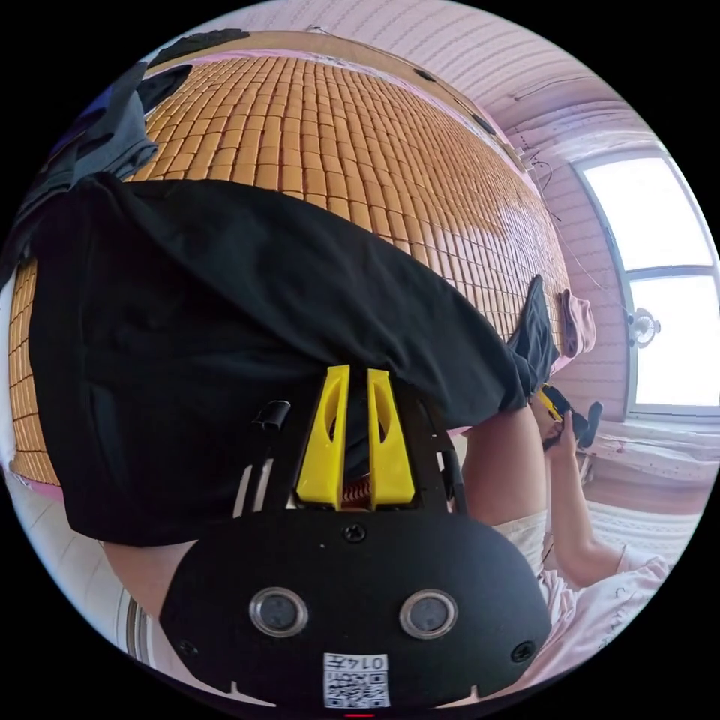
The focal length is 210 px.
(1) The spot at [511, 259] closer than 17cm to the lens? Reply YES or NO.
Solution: NO
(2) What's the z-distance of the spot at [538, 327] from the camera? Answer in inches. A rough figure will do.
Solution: about 16in
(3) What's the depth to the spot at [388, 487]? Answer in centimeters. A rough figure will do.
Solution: about 6cm
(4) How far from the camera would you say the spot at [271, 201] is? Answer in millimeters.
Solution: about 132mm
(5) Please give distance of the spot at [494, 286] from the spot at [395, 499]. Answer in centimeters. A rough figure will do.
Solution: about 39cm
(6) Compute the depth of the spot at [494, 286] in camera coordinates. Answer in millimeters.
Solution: about 321mm
